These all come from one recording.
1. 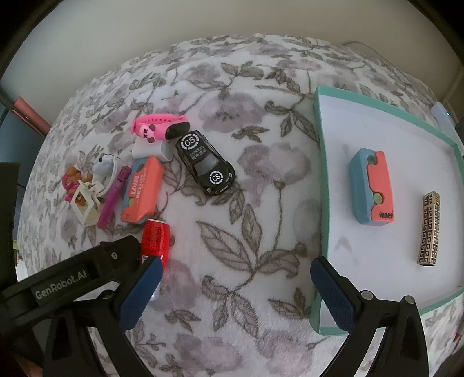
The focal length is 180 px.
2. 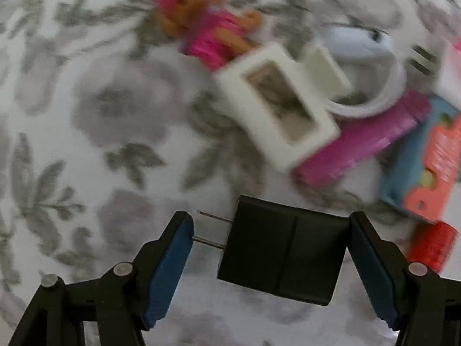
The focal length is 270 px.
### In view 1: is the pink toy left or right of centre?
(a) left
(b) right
(a)

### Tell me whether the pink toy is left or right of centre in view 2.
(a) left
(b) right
(b)

